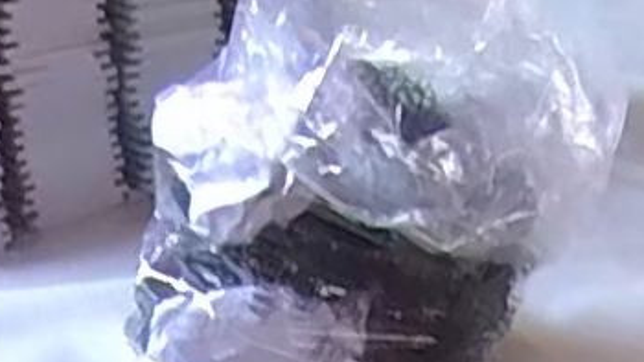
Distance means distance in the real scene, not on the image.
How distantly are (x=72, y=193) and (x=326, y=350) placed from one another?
15.13 inches

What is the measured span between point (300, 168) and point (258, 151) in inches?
2.51

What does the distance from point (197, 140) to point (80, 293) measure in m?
0.250

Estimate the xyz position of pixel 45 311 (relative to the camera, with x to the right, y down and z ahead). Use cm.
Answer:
(-18.0, 8.5, 73.3)

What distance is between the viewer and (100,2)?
0.846 metres

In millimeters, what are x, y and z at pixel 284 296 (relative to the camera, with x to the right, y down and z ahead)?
(-18, 57, 546)

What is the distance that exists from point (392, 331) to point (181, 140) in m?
0.139

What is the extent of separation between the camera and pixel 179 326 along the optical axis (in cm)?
57.3

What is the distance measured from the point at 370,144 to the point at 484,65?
0.141m

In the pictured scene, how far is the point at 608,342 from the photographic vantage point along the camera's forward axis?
702mm

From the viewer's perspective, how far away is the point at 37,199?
85.2cm

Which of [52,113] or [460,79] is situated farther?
[52,113]

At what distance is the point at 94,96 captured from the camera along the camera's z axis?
0.861 m

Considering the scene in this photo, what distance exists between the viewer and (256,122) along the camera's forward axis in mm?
520

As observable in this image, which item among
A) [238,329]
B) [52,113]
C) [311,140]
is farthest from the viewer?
[52,113]

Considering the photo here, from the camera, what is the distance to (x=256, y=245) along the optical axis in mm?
537

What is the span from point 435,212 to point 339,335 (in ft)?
0.418

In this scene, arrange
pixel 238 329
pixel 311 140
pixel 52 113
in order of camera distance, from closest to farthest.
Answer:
pixel 311 140 < pixel 238 329 < pixel 52 113

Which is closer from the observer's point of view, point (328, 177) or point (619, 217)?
point (328, 177)

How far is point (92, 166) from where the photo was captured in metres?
0.880

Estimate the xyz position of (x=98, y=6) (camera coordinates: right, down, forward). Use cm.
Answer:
(-16.7, -13.1, 84.5)

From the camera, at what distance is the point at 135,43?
86.6 centimetres
